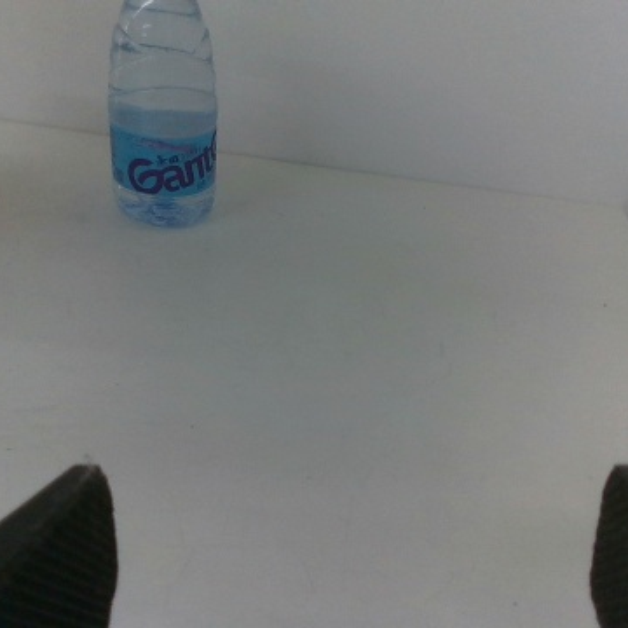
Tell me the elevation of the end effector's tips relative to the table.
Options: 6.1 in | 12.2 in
6.1 in
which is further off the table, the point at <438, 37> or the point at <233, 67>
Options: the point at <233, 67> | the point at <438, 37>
the point at <438, 37>
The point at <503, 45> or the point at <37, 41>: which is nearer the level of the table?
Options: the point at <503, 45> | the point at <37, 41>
the point at <37, 41>
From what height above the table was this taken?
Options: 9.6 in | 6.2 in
9.6 in
